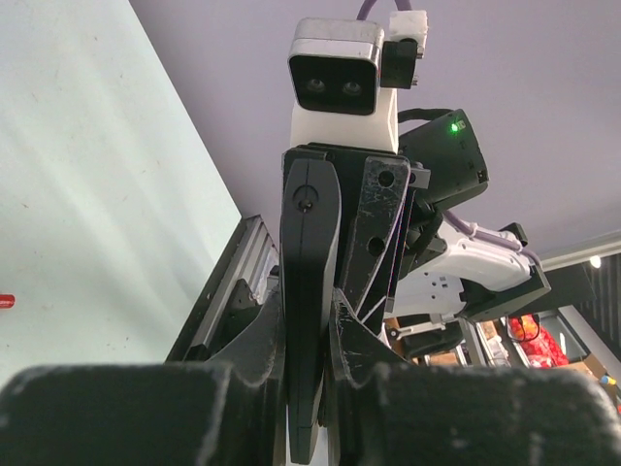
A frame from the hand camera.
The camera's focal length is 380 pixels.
<question>Tell me: pixel (x=349, y=237) or pixel (x=536, y=135), which is nearer the camera? Reply in plain English.</question>
<answer>Between pixel (x=349, y=237) and pixel (x=536, y=135), the one closer to the camera is pixel (x=349, y=237).</answer>
<question>What distance separates pixel (x=298, y=180) from the camera? Reply in plain English.</question>
<answer>Relative to the camera, pixel (x=298, y=180) sits at a depth of 0.087 m.</answer>
<question>How far apart, point to point, are pixel (x=298, y=180) and pixel (x=349, y=237)? Reply in plain English.</question>
<answer>A straight line from pixel (x=298, y=180) to pixel (x=349, y=237) would be 0.098 m long.</answer>
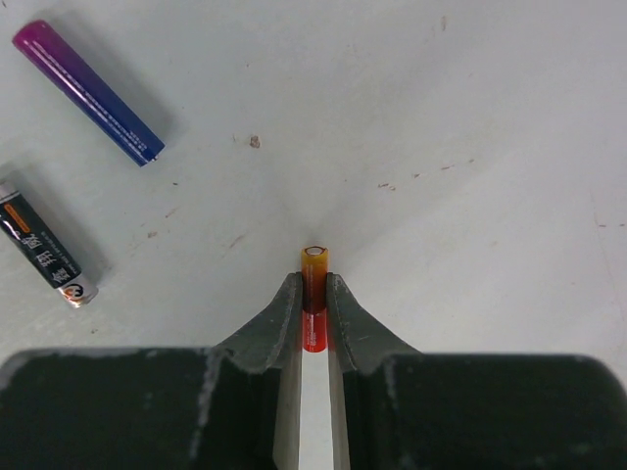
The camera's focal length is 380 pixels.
<question>Tell me: pixel (x=183, y=139) or pixel (x=293, y=197), which is nearer the camera? Reply in plain English.</question>
<answer>Between pixel (x=183, y=139) and pixel (x=293, y=197), the one closer to the camera is pixel (x=183, y=139).</answer>
<question>What distance separates pixel (x=350, y=281) from the camera? Reply in plain English.</question>
<answer>Relative to the camera, pixel (x=350, y=281) sits at a depth of 0.167 m.</answer>
<question>How far apart, point to point, are pixel (x=19, y=136) and pixel (x=293, y=197)? Reply in plain English.</question>
<answer>A straight line from pixel (x=19, y=136) to pixel (x=293, y=197) would be 0.085 m long.</answer>
